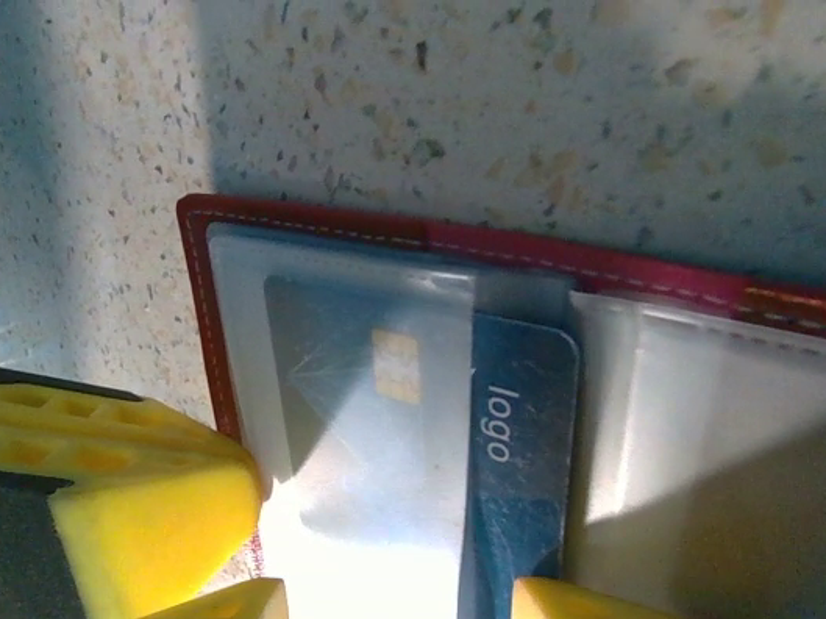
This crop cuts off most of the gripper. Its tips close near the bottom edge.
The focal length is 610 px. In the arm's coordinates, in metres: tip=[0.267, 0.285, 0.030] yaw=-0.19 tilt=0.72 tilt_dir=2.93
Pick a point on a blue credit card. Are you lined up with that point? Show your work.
Blue credit card: at (522, 454)
Going straight down, the gripper lands at: (459, 556)
Error right in the image ≈ 0.009 m
Error up in the image ≈ 0.025 m
Image right, in the arm's axes = (cos(yaw), sin(yaw)) = (cos(-0.19), sin(-0.19)) = (0.982, -0.189)
Image up, in the arm's axes = (-sin(yaw), cos(yaw)) = (0.189, 0.982)
Move = error right × image right + error up × image up = 0.009 × (0.982, -0.189) + 0.025 × (0.189, 0.982) = (0.014, 0.023) m
Target = tip + move = (0.267, 0.285) + (0.014, 0.023) = (0.281, 0.308) m
Length of the move = √(0.014² + 0.023²) = 0.027 m
Lined up (within 0.02 m)? 0.027 ≥ 0.02, so no
